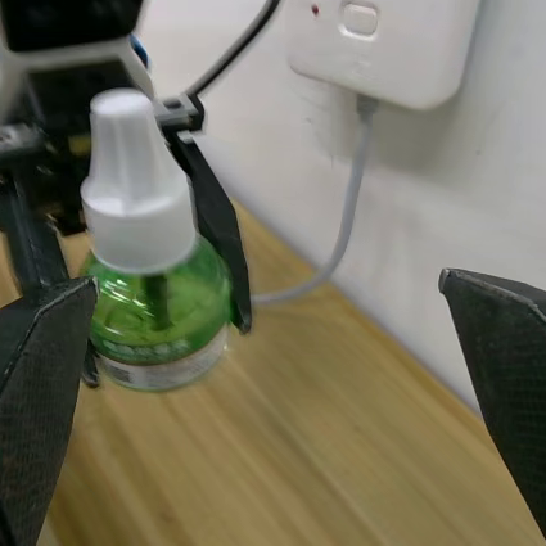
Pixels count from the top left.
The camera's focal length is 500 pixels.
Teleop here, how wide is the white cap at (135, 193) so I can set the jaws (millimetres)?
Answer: roughly 26 mm
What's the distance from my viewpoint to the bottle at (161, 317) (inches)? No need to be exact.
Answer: The bottle at (161, 317) sits about 5 in away.
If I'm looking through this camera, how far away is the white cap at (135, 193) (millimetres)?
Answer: I'd say 119 mm.
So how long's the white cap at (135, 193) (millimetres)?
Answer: 46 mm.
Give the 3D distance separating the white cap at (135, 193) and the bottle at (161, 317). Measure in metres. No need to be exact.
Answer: Just about 0.04 m.
